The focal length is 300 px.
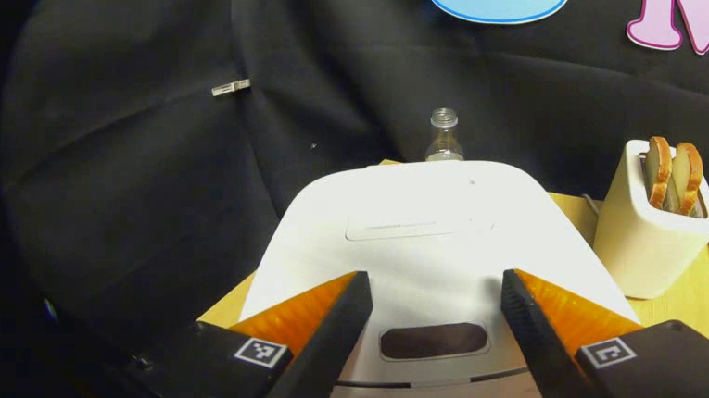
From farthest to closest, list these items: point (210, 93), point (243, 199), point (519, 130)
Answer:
point (243, 199)
point (210, 93)
point (519, 130)

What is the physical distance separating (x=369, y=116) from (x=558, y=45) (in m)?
0.430

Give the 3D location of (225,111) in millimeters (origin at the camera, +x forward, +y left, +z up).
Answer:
(731, 367, 248)

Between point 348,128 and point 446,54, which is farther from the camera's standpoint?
point 348,128

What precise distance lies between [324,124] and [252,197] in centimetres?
36.2

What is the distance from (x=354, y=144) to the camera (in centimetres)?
72.2

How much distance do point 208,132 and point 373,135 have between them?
450 millimetres

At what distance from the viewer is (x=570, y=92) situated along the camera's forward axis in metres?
0.375

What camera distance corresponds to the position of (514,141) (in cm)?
49.7

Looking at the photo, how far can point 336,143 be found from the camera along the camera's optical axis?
0.748 meters

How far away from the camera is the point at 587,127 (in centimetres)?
39.1

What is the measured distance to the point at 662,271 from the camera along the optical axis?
19.4 centimetres

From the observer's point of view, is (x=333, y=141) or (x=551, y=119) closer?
(x=551, y=119)

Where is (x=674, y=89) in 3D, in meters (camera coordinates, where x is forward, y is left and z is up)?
(0.233, -0.513, 0.186)

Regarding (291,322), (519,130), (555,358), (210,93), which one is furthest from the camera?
(210,93)

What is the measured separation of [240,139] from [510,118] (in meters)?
0.700

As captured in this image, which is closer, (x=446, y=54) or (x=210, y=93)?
(x=446, y=54)

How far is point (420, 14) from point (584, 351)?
572 millimetres

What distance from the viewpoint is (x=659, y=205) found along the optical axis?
0.193 meters

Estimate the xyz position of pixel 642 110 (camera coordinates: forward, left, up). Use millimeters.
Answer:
(300, -478, 154)

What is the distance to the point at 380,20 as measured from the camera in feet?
1.538

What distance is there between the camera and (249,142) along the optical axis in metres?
0.821

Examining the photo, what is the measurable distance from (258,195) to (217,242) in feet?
0.701
